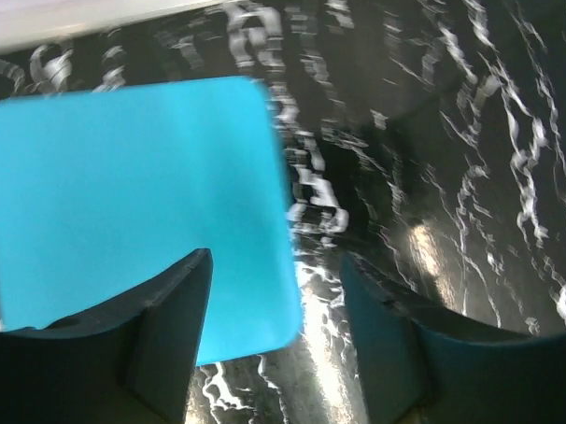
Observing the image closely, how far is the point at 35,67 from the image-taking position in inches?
11.23

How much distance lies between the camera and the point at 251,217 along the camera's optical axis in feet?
0.768

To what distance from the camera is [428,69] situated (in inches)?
13.10

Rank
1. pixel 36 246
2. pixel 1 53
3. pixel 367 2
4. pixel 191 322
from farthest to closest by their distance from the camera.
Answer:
pixel 367 2 → pixel 1 53 → pixel 36 246 → pixel 191 322

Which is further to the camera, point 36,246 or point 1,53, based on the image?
point 1,53

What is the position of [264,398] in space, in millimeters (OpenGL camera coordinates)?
(-15, -153, -295)

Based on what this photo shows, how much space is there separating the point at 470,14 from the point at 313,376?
1.181 feet

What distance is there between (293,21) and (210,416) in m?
0.339

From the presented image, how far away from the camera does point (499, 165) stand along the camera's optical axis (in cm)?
33.7

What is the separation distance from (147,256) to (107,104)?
9.9 centimetres

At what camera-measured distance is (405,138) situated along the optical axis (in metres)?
0.326

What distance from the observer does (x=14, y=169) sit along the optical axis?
219mm

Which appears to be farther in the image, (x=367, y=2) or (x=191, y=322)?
(x=367, y=2)

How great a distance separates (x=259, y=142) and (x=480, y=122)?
22.5 centimetres

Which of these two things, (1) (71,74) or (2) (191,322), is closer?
(2) (191,322)

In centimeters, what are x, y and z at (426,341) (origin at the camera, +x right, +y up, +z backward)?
(2.8, -2.5, -7.0)

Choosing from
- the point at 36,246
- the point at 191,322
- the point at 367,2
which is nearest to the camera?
the point at 191,322

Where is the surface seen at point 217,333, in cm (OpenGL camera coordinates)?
(-4.1, -7.6, -22.7)

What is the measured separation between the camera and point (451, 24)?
339 millimetres

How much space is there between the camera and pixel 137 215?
225 mm

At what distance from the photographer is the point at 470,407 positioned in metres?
0.059

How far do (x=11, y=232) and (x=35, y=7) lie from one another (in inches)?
7.56

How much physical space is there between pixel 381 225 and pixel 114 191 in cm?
21.3
